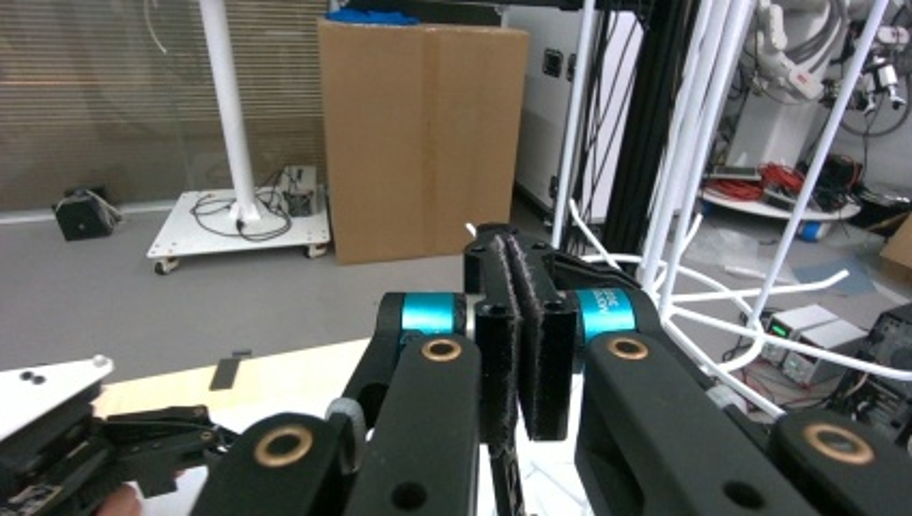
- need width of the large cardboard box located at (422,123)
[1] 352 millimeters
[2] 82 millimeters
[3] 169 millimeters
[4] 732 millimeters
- [4] 732 millimeters
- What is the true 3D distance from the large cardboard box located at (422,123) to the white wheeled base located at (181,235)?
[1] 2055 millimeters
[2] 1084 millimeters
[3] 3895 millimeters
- [2] 1084 millimeters
